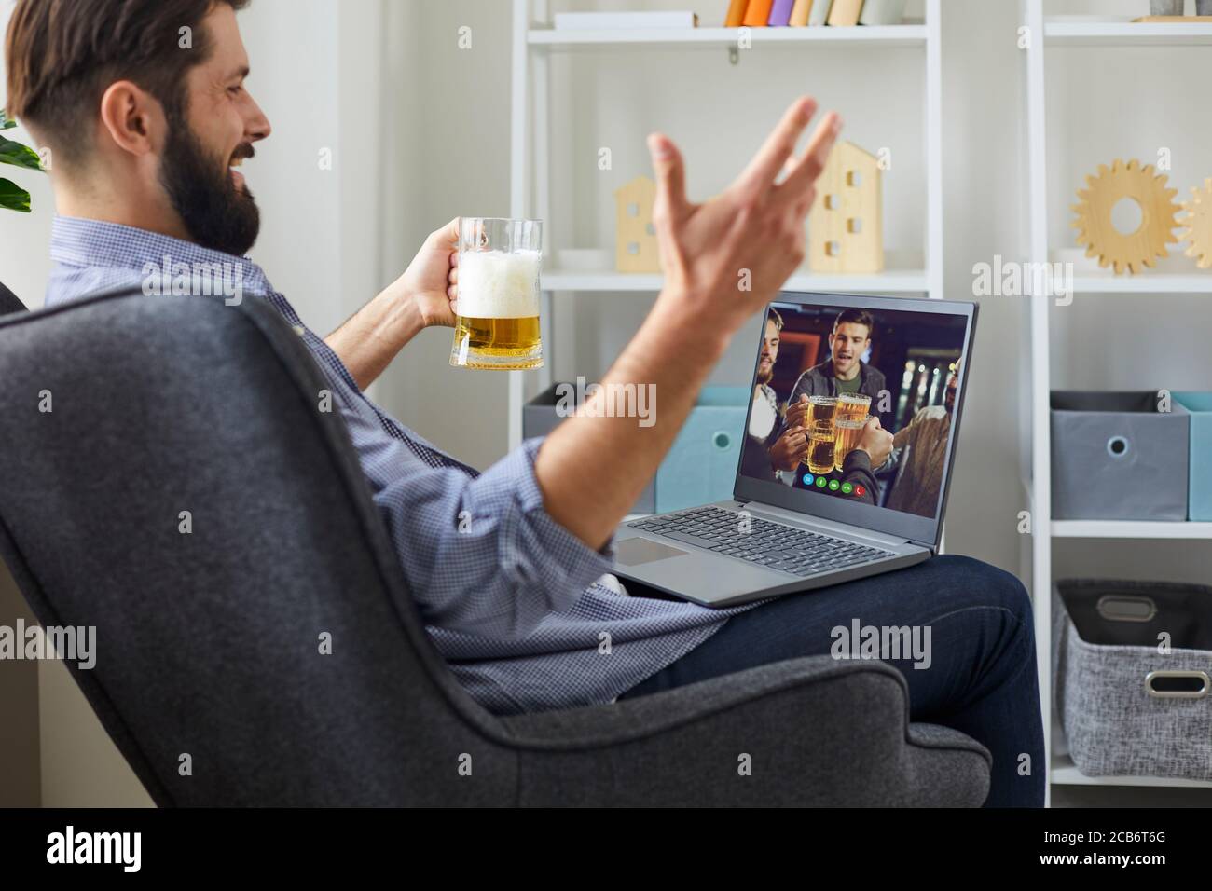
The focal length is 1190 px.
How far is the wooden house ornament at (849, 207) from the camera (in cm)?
193.7
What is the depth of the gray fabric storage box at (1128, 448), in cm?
180.9
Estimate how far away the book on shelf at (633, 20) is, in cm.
187.2
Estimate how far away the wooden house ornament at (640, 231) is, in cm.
199.5
